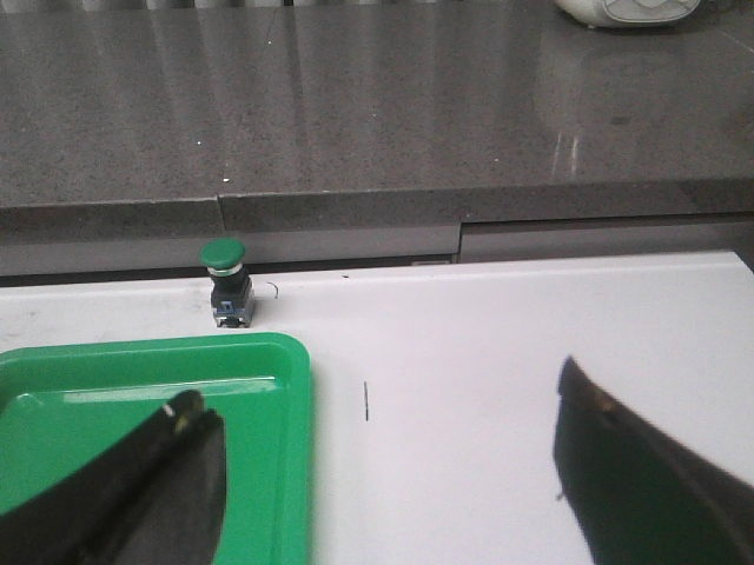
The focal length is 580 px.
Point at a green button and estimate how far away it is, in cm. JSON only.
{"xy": [220, 253], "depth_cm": 49.1}
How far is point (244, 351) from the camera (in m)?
0.467
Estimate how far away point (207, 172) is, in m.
0.561
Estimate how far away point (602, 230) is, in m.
0.587
